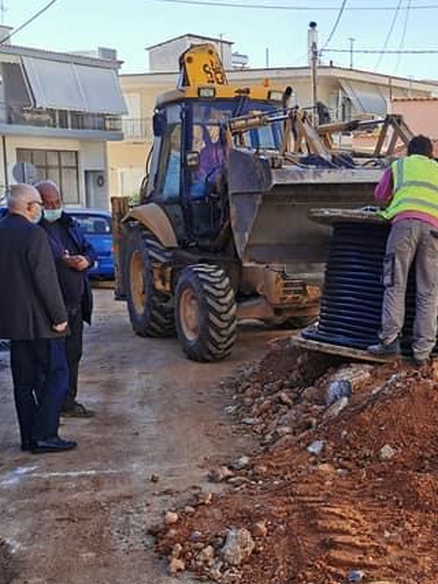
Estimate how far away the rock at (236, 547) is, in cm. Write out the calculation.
Edges: (236, 528), (236, 567)
Actual size ≈ 18.9 cm
Apparent size = 567 - 528 = 39 px
Focal length ≈ 980 px
Depth = focal length × actual size / apparent size = 980 × 18.9 / 39 = 474.9 cm
